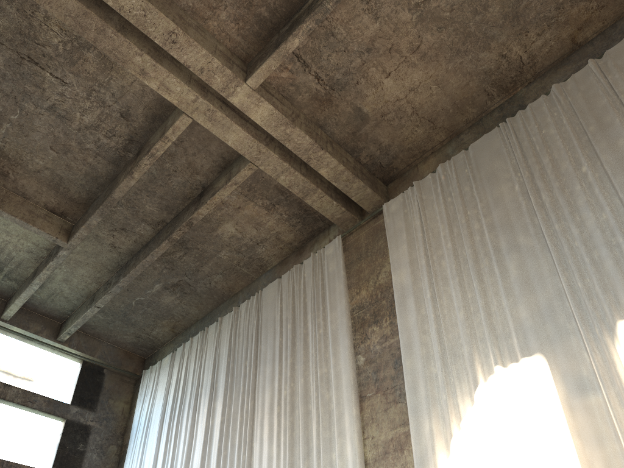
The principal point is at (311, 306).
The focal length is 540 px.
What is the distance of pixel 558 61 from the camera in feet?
28.8

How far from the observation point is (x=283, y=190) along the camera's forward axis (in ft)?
35.6

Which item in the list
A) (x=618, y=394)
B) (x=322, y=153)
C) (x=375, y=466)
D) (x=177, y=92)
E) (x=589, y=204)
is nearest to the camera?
(x=618, y=394)

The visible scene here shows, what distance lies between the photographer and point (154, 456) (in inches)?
493

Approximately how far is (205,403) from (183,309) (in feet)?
10.2

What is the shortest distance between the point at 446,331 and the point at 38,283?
941 centimetres

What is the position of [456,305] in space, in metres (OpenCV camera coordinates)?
(2.13, -0.01, 7.88)

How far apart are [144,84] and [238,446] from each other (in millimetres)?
6716

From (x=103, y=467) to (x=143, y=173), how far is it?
8101 mm

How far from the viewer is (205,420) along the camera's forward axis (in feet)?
38.0

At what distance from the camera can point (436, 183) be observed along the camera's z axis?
9.47 metres

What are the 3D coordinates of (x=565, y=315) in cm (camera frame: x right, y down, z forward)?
(312, 11, 660)

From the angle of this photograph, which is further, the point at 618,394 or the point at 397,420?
the point at 397,420

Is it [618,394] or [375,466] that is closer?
[618,394]

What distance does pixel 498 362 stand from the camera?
694 cm

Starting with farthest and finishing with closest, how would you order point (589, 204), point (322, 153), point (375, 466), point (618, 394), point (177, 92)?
point (322, 153), point (177, 92), point (375, 466), point (589, 204), point (618, 394)

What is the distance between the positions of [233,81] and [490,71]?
4.25 meters

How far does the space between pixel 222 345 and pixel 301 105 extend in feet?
19.0

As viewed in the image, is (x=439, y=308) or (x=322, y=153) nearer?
(x=439, y=308)

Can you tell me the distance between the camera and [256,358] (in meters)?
11.3

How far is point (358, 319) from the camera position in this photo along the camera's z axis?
968 centimetres

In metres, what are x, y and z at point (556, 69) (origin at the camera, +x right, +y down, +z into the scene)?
(4.00, -3.89, 8.77)

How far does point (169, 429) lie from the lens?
12668 mm
